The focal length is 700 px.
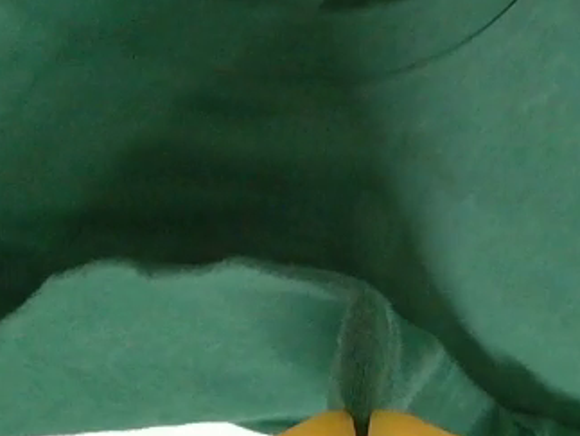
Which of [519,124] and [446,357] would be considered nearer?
[519,124]

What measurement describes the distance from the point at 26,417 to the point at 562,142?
0.667 feet

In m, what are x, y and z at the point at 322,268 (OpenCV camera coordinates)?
(0.012, 0.018, 0.250)

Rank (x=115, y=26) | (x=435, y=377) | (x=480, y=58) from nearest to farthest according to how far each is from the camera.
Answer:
1. (x=115, y=26)
2. (x=480, y=58)
3. (x=435, y=377)

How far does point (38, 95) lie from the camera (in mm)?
213

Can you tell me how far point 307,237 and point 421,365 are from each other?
6.4 cm

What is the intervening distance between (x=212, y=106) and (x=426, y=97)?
7.1cm

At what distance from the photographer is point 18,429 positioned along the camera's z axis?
23.5 cm

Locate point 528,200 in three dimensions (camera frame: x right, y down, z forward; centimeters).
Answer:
(8.9, -0.7, 25.3)

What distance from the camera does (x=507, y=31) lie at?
0.737 ft

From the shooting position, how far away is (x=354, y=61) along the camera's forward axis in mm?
222

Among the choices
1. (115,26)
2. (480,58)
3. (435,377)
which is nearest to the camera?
(115,26)

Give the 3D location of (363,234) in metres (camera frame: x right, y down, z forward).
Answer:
(0.026, 0.006, 0.248)

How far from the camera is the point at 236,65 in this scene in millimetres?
218

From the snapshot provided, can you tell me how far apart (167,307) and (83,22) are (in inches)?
3.41

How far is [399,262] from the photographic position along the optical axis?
0.837ft

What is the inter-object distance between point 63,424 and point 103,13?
0.437 feet

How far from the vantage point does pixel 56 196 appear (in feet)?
0.749

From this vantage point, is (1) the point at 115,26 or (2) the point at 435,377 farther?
(2) the point at 435,377

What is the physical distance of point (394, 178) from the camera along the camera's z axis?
242 mm

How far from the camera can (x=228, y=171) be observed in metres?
0.234

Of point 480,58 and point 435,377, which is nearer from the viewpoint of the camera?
point 480,58

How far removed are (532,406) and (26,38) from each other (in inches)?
9.47
